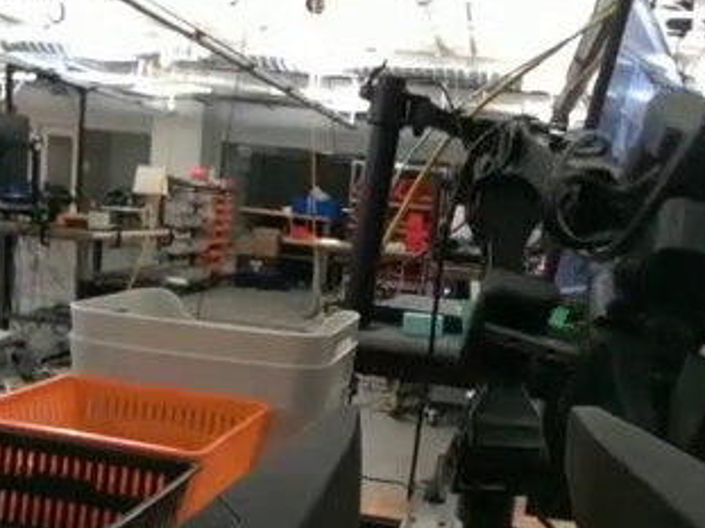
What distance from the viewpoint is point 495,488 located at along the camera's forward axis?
66.8 centimetres

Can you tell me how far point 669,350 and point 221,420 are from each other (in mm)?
289

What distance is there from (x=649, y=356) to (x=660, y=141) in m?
0.118

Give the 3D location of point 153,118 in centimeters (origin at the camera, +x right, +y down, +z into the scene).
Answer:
(-135.8, -99.0, 521.3)

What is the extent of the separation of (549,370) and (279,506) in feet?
1.122

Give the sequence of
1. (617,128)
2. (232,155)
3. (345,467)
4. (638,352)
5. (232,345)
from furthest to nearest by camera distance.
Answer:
1. (232,155)
2. (617,128)
3. (232,345)
4. (638,352)
5. (345,467)

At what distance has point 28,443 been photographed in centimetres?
40.0

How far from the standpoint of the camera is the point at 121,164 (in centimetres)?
520.2

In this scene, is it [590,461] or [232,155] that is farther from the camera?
[232,155]

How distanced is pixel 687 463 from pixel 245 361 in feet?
1.420

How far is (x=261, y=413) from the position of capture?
47.2cm

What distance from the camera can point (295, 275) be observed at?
5.264 m

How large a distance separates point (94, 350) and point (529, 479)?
39.6 cm

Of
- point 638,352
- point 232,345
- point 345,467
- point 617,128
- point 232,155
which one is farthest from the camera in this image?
point 232,155

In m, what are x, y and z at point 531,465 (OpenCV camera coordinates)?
(0.165, 0.185, 0.655)

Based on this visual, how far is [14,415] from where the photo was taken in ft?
1.497

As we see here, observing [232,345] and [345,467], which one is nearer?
[345,467]

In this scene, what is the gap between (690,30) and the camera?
4271 mm

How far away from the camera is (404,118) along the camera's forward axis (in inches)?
45.64

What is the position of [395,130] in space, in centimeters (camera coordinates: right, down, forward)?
(6.9, -20.6, 115.4)

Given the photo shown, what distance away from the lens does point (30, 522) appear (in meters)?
0.396

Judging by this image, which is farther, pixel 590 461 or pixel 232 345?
pixel 232 345

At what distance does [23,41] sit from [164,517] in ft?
17.705
